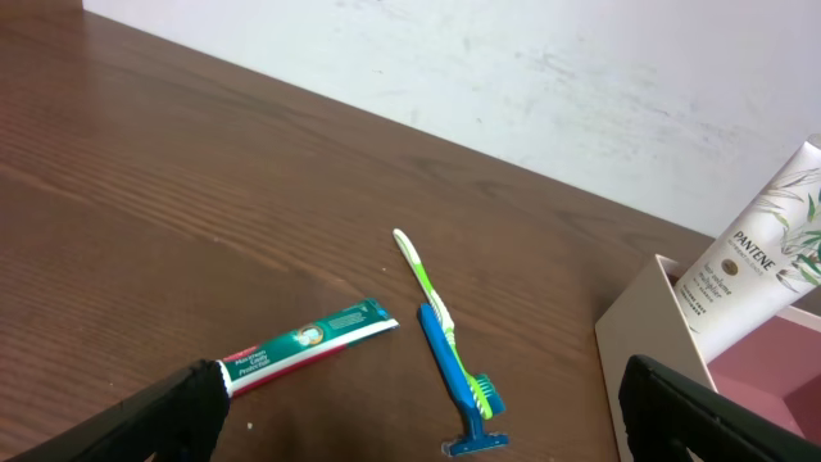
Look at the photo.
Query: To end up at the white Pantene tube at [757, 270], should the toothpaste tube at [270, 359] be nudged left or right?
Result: right
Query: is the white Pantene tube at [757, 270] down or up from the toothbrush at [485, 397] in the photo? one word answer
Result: up
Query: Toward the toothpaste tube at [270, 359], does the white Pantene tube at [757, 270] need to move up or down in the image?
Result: down
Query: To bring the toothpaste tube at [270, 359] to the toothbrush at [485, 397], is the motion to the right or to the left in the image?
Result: right
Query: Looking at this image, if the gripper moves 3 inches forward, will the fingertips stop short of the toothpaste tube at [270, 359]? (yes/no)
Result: yes
